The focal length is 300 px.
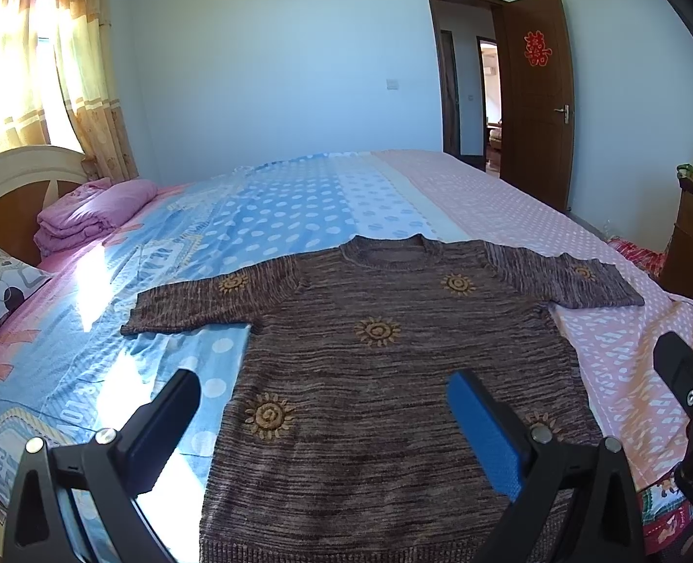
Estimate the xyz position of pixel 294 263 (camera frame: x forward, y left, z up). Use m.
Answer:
(0.515, 0.090, 0.032)

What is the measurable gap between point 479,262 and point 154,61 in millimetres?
2741

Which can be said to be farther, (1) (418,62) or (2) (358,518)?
(1) (418,62)

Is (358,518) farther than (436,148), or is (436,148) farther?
(436,148)

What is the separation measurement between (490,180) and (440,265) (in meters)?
0.671

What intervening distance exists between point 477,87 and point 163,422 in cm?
480.6

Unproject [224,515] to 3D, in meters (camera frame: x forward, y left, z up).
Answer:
(0.183, 0.101, -0.204)

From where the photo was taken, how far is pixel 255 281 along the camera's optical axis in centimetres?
48.8

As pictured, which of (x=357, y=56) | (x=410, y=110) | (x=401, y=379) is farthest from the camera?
(x=410, y=110)

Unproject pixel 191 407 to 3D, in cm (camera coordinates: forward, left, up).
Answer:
(9.0, 5.5, -4.5)

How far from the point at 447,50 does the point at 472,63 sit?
42.4 cm

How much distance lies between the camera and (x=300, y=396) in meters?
0.285

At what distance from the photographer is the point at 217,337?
1.241ft

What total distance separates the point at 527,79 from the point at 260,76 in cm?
226.6

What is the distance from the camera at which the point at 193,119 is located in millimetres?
1929

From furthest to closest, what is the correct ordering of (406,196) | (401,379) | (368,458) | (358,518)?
(406,196) > (401,379) > (368,458) > (358,518)

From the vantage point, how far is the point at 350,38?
1.772 metres

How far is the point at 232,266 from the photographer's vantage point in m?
0.550

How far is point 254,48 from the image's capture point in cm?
171.9

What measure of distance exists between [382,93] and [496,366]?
2377 mm

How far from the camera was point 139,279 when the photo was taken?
52.9 centimetres

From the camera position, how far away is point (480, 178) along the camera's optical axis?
937 millimetres
